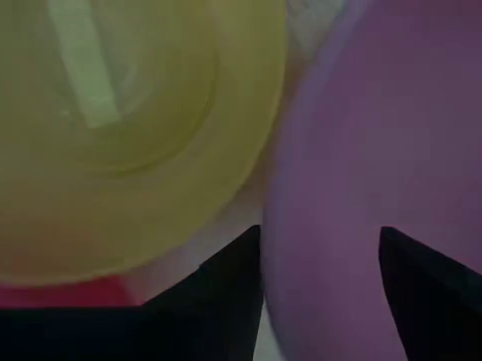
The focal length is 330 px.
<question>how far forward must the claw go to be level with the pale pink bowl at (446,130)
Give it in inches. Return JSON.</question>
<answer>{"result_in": 1.5}</answer>
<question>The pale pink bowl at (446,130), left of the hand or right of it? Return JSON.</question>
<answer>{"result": "right"}</answer>
